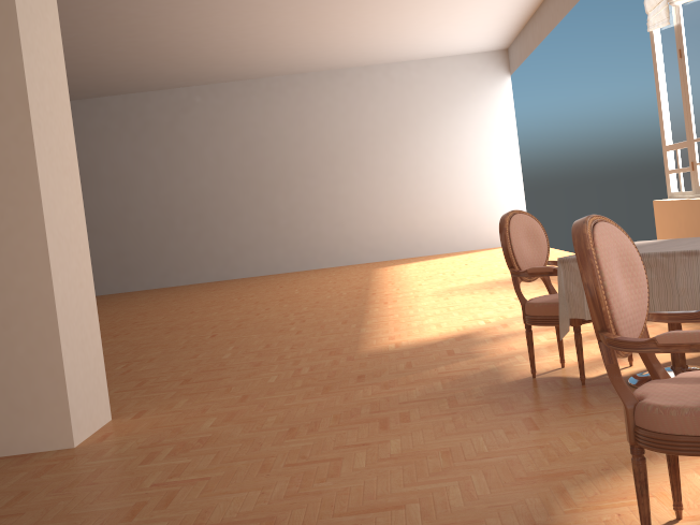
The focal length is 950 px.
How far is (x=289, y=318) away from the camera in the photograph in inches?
403

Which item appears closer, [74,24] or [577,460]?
[577,460]

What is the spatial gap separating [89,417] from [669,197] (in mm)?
6087

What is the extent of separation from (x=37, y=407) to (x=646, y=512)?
341 cm

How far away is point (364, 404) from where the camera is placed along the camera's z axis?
5.12 m

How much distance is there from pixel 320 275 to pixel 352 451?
1318 centimetres

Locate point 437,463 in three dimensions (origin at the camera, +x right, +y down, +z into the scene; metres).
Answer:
(0.35, 0.79, 3.76)

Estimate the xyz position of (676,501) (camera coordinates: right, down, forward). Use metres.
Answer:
(0.97, 0.71, 2.78)

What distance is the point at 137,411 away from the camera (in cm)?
579

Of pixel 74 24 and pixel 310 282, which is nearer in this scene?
pixel 74 24

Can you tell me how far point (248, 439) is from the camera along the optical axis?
15.2 ft

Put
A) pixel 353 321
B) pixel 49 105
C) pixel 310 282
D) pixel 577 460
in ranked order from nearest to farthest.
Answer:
1. pixel 577 460
2. pixel 49 105
3. pixel 353 321
4. pixel 310 282

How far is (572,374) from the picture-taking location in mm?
5185

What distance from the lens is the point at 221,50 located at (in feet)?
52.5

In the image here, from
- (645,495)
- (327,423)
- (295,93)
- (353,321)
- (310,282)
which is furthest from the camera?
(295,93)

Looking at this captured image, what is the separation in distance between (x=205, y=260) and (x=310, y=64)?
4539 mm

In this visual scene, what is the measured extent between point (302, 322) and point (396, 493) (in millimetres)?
6231

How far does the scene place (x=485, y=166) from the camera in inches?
762

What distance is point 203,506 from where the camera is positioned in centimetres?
361

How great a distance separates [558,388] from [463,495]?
1714mm

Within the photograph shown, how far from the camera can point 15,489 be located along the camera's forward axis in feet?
14.0

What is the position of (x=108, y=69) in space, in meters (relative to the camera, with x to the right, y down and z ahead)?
(-4.13, -3.32, 16.53)

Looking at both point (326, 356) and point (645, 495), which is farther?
point (326, 356)
